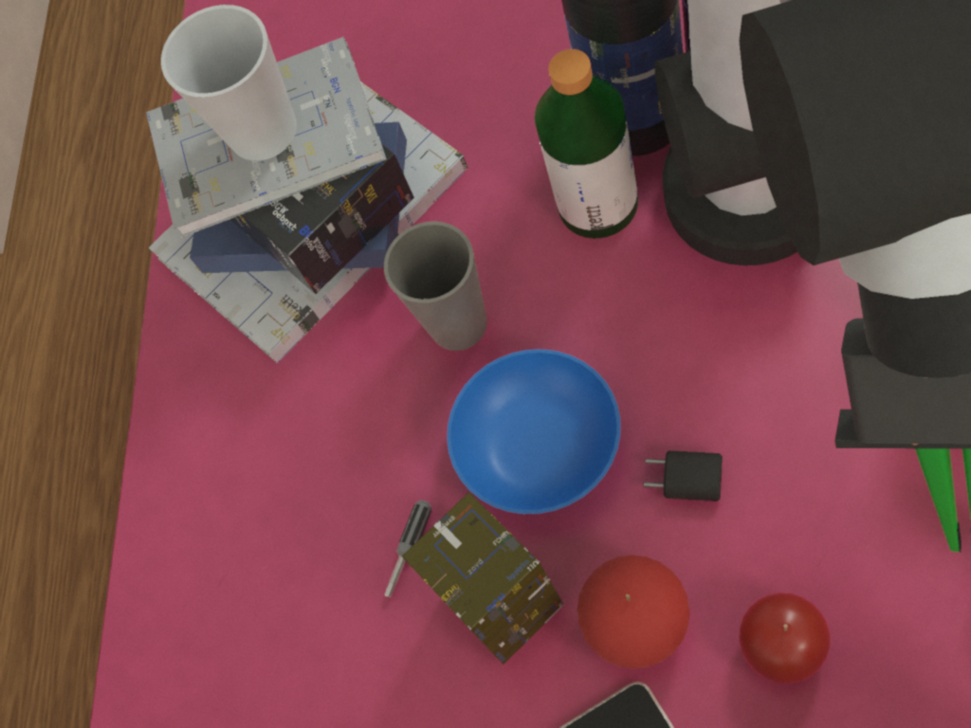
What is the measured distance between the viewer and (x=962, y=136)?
0.47 metres

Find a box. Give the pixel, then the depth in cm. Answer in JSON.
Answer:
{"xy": [485, 577], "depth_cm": 85.3}

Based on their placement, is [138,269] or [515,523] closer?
[515,523]

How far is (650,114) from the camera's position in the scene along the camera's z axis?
105.2 centimetres

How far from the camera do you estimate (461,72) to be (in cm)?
117.5

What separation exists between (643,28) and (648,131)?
13.2cm

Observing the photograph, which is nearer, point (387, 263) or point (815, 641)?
point (815, 641)

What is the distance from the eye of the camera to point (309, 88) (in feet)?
3.38

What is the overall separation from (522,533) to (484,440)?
3.16 inches

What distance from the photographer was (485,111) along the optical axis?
1153 mm

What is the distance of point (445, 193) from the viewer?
3.696 ft

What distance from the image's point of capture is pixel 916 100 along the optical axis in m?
0.47

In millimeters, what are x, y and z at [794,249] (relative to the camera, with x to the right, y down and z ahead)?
(246, -91, 1031)

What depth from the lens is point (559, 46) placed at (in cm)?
116.6

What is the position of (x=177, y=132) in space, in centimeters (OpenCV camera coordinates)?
(-24.7, -18.6, 103.7)

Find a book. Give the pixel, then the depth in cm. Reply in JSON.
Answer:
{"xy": [305, 164], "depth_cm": 100.1}

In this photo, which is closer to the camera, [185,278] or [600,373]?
[600,373]

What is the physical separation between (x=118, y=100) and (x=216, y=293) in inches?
44.34

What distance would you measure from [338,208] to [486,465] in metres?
0.23
